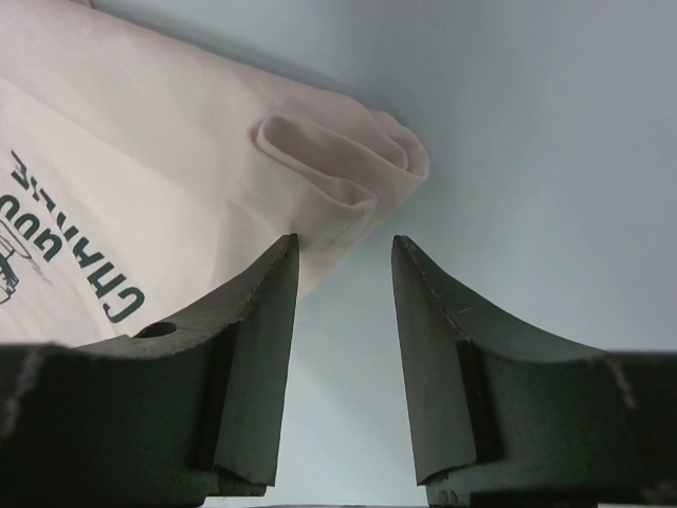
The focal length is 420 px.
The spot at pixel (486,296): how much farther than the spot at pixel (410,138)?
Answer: 21 mm
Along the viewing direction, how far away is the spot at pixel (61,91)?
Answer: 172 mm
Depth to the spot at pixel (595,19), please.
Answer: 112 mm
